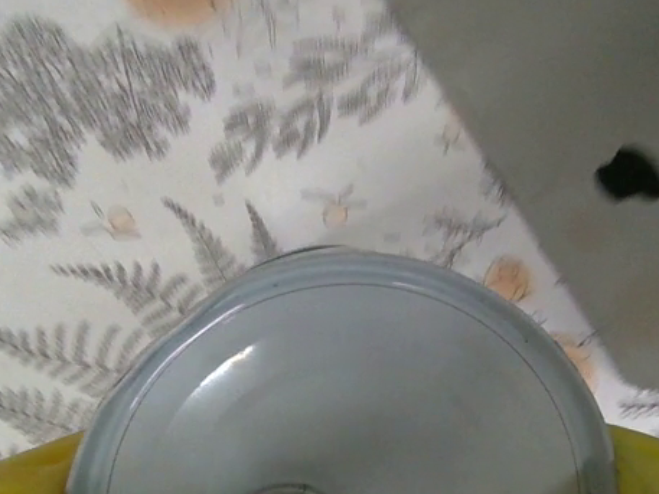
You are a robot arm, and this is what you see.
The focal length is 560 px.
Okay, how far behind the seventh can @ <338, 439> does the spot at <416, 254> sit? Give it in centimeters. Number only. Answer: 12.0
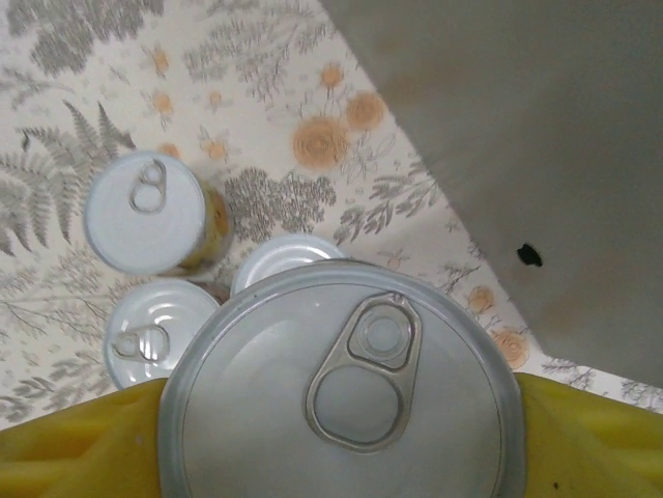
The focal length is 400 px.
Okay, how far behind the spot at <605, 138> does the floral floor @ <62, 82> sit? Give it in centimeters. Number only. Answer: 19.0
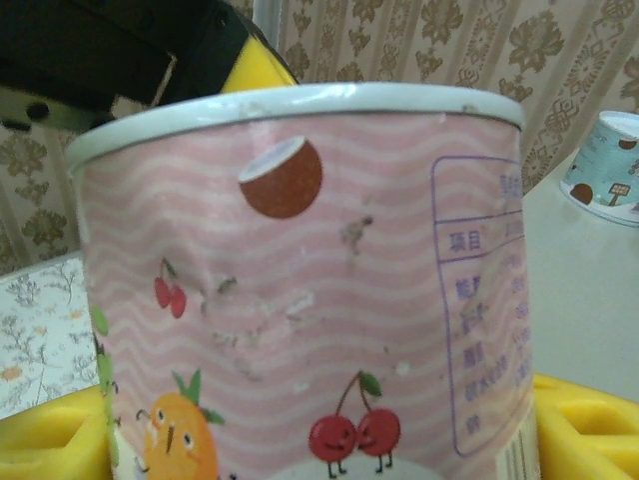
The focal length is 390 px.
Okay, how far behind the spot at <545, 236> does the spot at <320, 71> sit? Give it in centimeters. Number only. Answer: 49.4
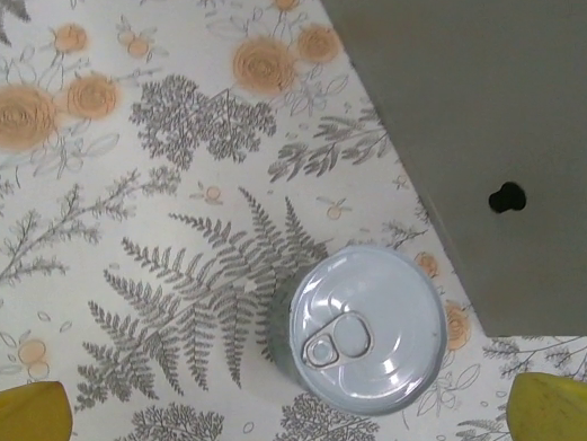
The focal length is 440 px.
Okay, how far behind the spot at <471, 75> does the spot at <488, 290> sit? Give it in centimeters. Number only. Answer: 4.5
